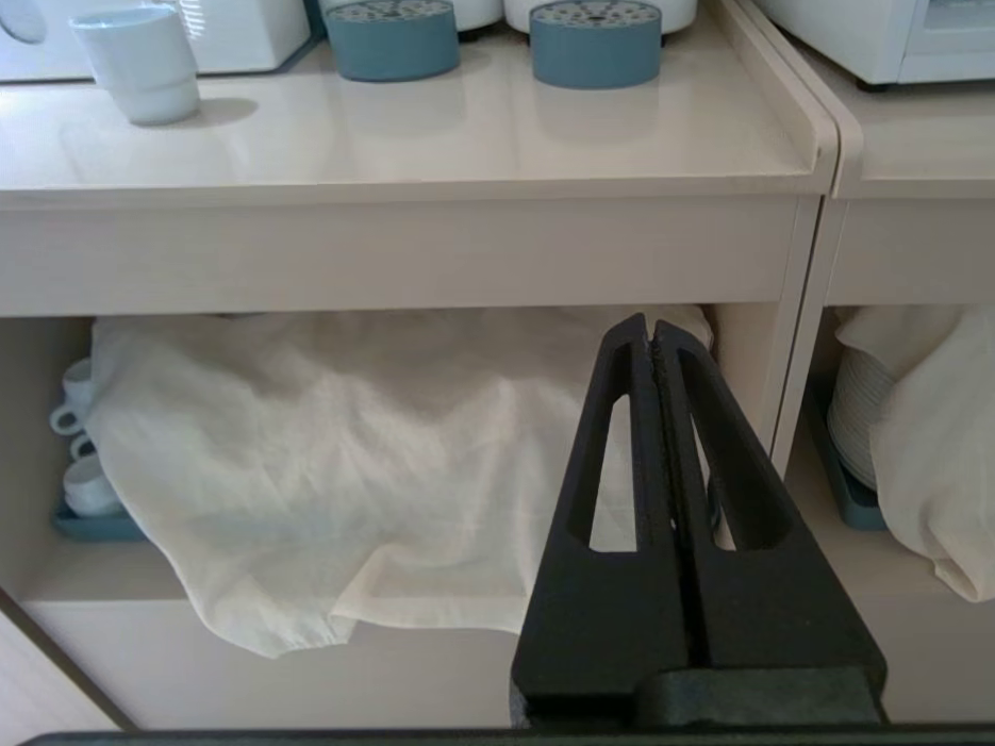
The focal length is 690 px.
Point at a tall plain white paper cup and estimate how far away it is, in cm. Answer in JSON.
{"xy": [133, 36], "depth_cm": 51.1}
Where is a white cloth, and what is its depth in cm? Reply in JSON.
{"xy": [336, 444], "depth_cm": 74.8}
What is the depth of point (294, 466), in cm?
76.2
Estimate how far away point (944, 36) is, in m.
0.54
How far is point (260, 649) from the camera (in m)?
0.79
